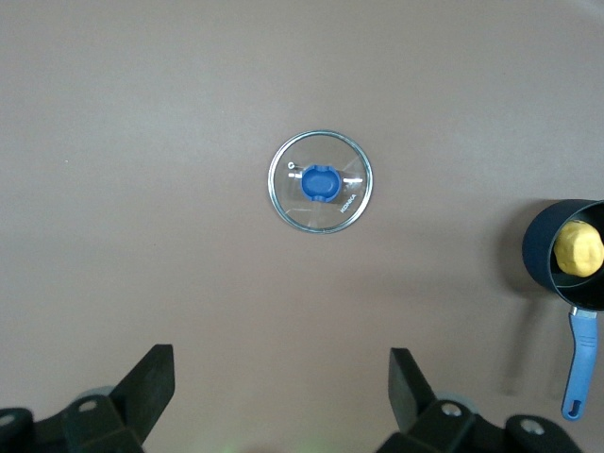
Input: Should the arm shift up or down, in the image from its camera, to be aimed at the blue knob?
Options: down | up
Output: up
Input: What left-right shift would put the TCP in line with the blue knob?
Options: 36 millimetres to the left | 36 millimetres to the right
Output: 36 millimetres to the right
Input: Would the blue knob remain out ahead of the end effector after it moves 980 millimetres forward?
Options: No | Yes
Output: No
